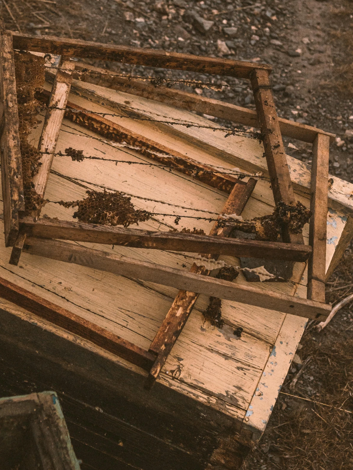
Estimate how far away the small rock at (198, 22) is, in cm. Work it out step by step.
Edges: (184, 12), (210, 29)
Physical size ≈ 25.6 cm
Size in pixels = √((210 − 184)² + (29 − 12)²) = 31 px
Focal length ≈ 550 px
Distance = focal length × physical size ÷ size in pixels = 550 × 25.6 ÷ 31 = 454.2 cm
